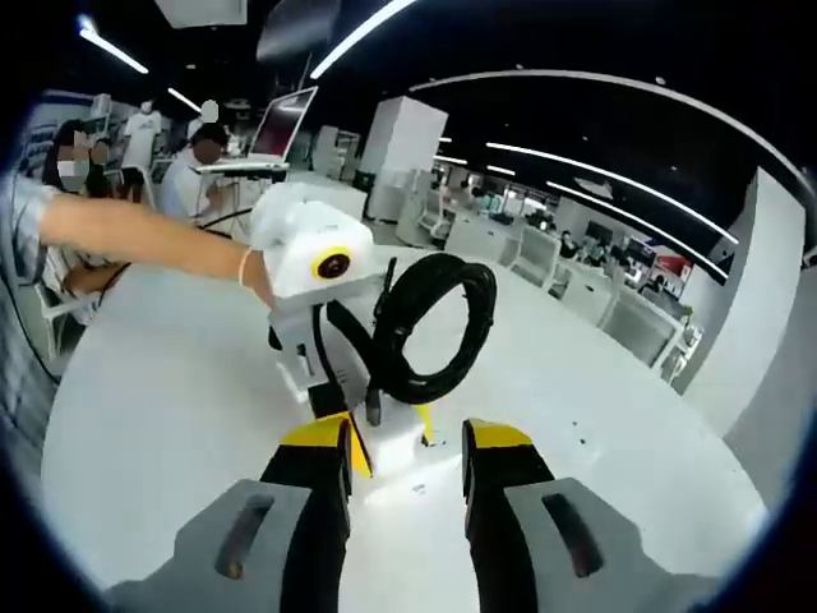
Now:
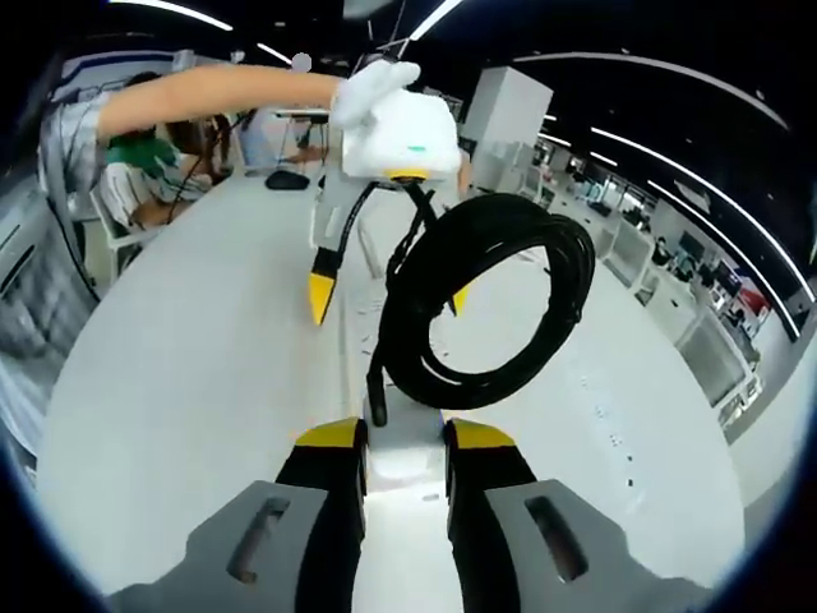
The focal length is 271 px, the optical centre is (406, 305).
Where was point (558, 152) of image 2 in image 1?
[455, 171]
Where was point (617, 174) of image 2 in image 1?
[515, 182]
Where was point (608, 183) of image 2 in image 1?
[507, 192]
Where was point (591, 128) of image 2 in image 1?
[487, 143]
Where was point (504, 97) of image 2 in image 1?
[401, 126]
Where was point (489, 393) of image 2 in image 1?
[441, 384]
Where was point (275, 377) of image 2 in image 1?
[256, 421]
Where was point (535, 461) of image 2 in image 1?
hidden
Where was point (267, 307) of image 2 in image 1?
[228, 362]
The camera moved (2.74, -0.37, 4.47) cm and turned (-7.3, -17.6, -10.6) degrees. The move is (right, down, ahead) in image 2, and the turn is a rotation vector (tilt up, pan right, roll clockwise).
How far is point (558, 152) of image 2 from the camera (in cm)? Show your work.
Match in image 1: (455, 171)
Lens distortion: too large to triangulate
Depth by eye: about 359.4 cm
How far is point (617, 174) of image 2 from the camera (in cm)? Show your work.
Match in image 1: (515, 182)
Lens distortion: too large to triangulate
Depth by eye: about 294.0 cm
